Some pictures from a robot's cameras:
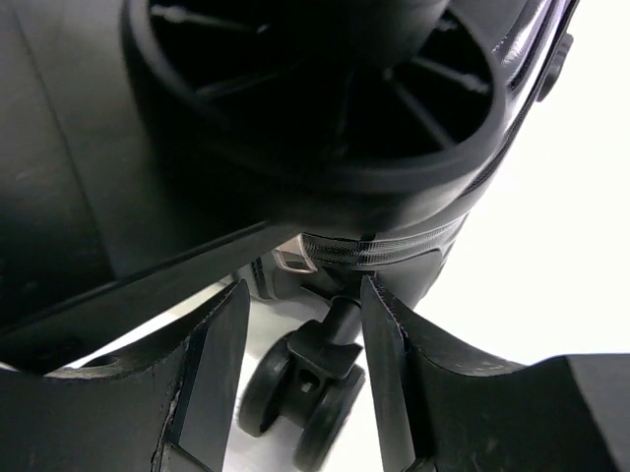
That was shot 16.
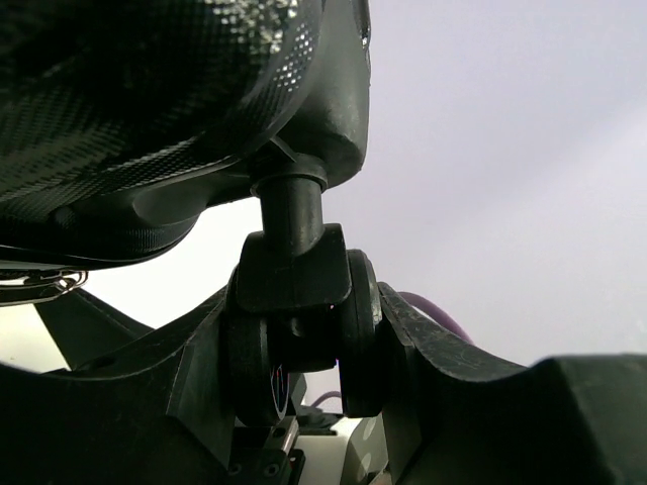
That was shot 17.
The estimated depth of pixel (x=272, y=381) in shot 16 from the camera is 17 cm.
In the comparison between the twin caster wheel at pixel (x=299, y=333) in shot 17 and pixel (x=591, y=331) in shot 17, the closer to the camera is the twin caster wheel at pixel (x=299, y=333) in shot 17.
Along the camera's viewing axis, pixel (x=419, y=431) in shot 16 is 6 cm out.
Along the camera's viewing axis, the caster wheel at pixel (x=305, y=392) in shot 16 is 18 cm out.
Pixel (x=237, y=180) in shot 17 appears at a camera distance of 13 cm.
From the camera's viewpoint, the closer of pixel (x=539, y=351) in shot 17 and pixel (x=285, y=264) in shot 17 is pixel (x=285, y=264) in shot 17.
